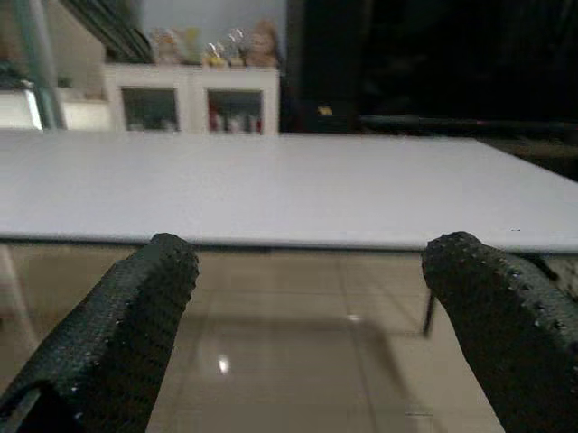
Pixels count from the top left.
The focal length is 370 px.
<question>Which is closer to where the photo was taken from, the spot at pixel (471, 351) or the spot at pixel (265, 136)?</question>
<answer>spot at pixel (471, 351)</answer>
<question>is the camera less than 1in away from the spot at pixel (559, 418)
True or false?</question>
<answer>False.</answer>
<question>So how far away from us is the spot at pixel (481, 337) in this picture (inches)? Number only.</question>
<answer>3.1</answer>
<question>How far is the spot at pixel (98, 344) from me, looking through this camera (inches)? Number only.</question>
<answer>2.4</answer>
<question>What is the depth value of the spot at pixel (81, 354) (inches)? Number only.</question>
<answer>2.3</answer>
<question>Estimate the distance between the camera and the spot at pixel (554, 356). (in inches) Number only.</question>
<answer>2.4</answer>
